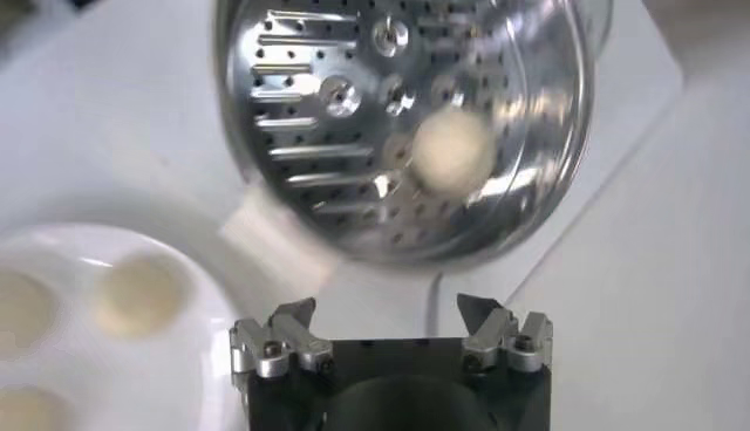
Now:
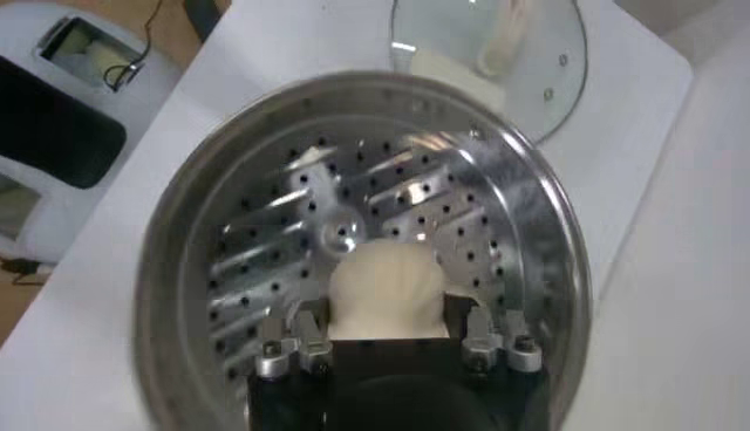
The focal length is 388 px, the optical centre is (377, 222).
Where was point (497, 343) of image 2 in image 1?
on the gripper
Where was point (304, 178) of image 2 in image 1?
out of view
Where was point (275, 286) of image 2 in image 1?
[321, 51]
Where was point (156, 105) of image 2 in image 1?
out of view
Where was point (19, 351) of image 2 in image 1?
[29, 86]
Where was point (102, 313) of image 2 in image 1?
[122, 78]
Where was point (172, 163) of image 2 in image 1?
out of view
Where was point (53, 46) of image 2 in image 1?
out of view
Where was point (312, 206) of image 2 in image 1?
out of view
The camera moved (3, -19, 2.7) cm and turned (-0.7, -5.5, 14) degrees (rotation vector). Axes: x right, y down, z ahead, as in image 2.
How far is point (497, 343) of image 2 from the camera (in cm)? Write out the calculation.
Same point in image 1: it moves with the camera, so can't triangulate
Depth by eye ≈ 15.6 cm
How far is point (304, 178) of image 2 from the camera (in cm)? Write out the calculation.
Same point in image 1: out of view, so can't triangulate
Depth by eye ≈ 31.4 cm
